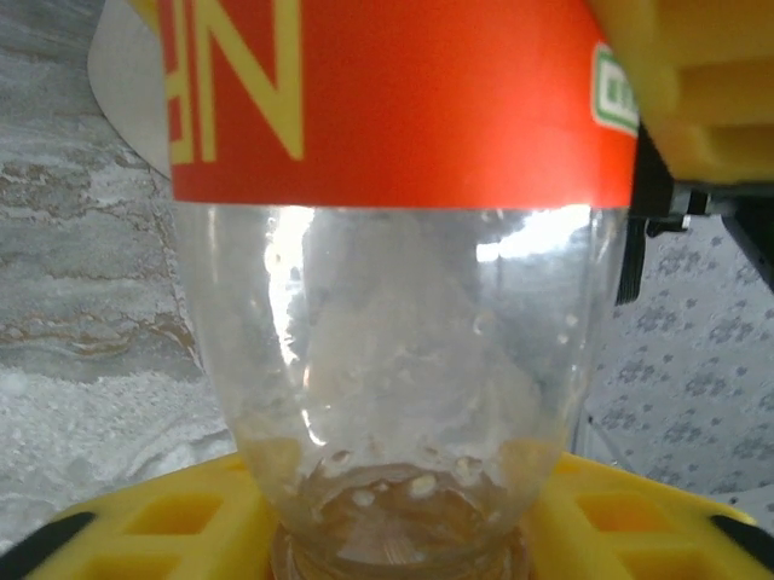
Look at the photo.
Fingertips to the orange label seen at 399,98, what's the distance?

71 millimeters.

